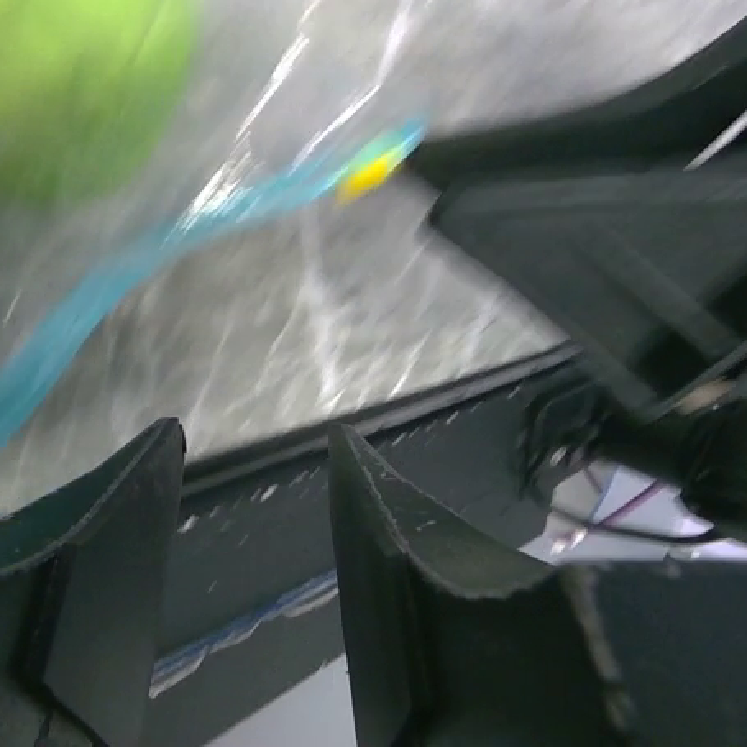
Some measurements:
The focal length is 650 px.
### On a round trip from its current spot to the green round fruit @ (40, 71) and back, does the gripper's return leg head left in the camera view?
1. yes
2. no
2

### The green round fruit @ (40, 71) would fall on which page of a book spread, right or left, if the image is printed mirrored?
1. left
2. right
2

